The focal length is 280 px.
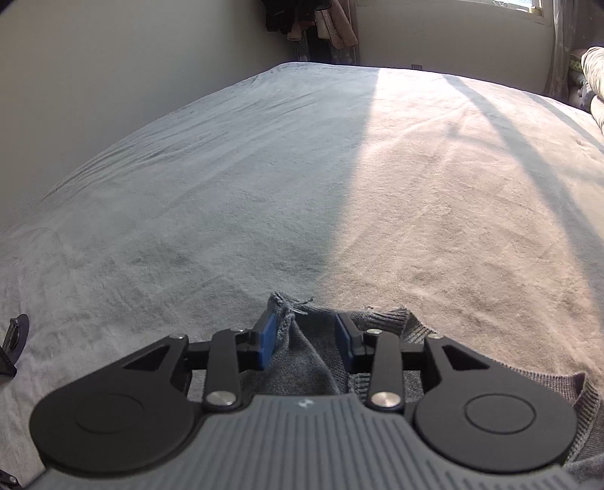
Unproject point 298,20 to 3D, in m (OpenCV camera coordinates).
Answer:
(-0.037, -1.663, 1.524)

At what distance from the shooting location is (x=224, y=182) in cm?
36.8

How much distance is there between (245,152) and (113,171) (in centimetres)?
38.4

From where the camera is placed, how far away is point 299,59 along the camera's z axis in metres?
1.899

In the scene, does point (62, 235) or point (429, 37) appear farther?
point (429, 37)

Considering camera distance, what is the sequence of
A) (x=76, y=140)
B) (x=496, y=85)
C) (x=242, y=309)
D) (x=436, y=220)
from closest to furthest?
(x=242, y=309), (x=436, y=220), (x=496, y=85), (x=76, y=140)

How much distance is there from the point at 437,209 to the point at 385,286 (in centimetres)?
11.5

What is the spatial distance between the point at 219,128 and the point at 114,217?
33.0 centimetres

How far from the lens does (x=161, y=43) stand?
115.5 centimetres

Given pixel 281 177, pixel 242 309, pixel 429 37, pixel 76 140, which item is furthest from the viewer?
pixel 429 37

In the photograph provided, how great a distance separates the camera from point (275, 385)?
133 mm

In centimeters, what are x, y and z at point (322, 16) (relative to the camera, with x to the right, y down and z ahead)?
(14.0, -169.2, 150.8)

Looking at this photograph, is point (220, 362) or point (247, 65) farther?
point (247, 65)

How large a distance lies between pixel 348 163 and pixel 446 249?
0.184 meters

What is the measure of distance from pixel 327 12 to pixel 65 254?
2167 millimetres

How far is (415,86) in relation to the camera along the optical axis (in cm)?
66.6

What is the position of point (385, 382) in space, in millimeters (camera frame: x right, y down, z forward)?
(21, 34, 64)

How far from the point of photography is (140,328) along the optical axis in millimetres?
208

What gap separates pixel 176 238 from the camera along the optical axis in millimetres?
293

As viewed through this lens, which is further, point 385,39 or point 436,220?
point 385,39

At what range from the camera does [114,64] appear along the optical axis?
1.007 metres

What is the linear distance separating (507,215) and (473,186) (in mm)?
59

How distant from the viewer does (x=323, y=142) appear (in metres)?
0.417
